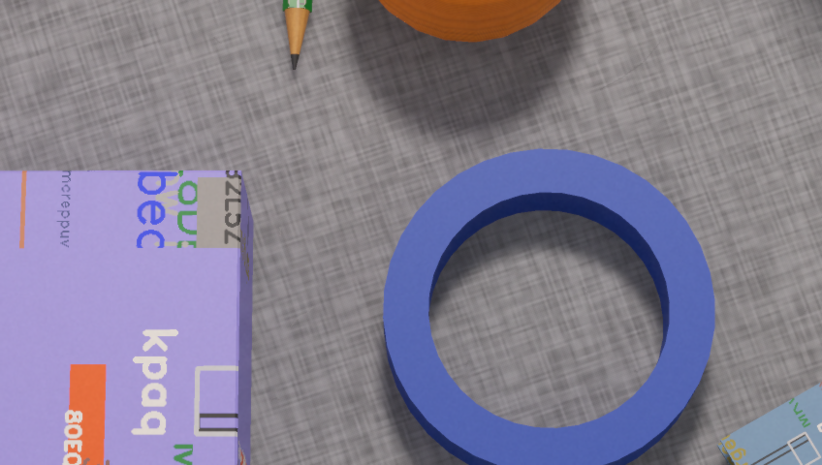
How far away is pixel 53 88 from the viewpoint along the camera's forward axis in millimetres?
924

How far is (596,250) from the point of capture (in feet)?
2.989

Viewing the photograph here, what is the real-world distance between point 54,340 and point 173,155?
4.11 inches

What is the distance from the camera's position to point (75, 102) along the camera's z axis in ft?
3.029

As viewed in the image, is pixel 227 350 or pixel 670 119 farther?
pixel 670 119

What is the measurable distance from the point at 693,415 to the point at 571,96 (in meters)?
0.113

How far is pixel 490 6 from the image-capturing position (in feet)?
2.873

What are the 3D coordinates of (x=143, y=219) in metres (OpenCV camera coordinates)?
(-0.081, -0.004, 0.845)

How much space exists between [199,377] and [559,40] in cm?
18.1

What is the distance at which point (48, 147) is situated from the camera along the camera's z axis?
92.0cm

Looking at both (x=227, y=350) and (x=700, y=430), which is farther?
(x=700, y=430)

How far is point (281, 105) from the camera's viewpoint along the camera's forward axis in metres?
0.923

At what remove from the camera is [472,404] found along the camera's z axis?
87.5cm

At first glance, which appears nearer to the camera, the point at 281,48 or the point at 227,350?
the point at 227,350

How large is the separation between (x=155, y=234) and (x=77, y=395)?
54 mm

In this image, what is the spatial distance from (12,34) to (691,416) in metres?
0.257

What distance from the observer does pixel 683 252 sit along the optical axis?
88.6 cm

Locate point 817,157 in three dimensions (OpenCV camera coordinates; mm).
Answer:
(133, -25, 918)

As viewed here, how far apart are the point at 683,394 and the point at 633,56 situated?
12.1cm

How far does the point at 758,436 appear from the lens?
0.886 meters

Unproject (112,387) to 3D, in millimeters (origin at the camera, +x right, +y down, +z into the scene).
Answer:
(-89, 46, 833)
